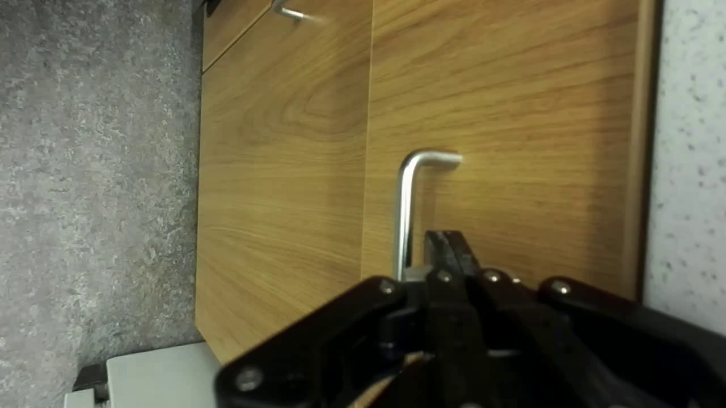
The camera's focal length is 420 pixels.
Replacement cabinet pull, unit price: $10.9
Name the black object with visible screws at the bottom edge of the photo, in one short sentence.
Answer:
It is a robotic or hand-held gripper.
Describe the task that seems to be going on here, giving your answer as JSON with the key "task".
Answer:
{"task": "grasping a cabinet handle, probably to open or close it"}
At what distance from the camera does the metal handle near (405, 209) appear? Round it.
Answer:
About 18 cm.
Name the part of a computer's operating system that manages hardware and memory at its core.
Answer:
The kernel
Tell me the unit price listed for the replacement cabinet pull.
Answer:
$10.9
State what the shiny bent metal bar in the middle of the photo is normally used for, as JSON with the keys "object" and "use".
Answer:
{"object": "handle", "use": "pulling a cabinet door or drawer open"}
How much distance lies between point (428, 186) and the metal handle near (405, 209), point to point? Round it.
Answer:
About 3 cm.
